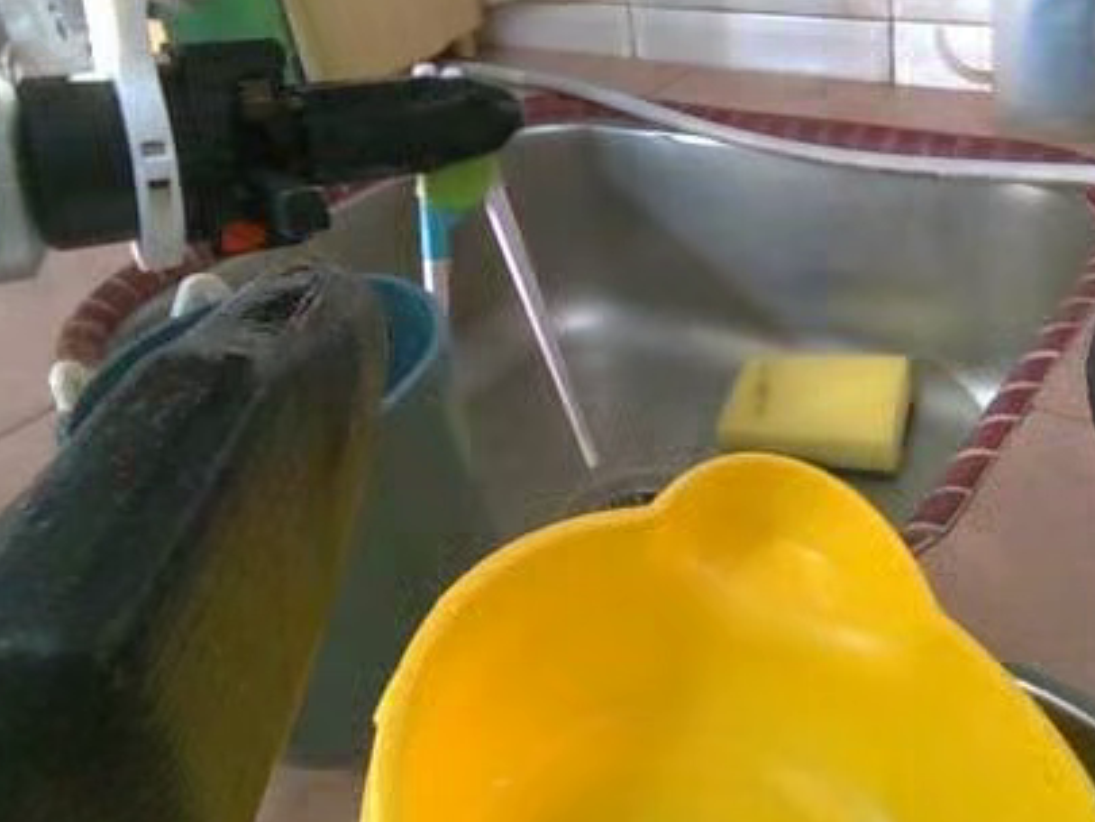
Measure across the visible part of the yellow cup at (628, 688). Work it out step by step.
Actual span ~ 10.1 cm
Edges: (387, 688), (1020, 688)
Span in the image = 1020 - 387 = 633 px
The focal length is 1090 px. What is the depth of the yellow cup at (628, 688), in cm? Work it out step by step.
Distance = focal length * actual span / span in the image = 1090 * 10.1 / 633 = 17.4 cm
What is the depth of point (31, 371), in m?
0.454
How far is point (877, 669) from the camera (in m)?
0.189
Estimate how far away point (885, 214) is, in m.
0.563
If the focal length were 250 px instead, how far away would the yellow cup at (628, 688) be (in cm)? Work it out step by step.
Distance = focal length * actual span / span in the image = 250 * 10.1 / 633 = 4.0 cm
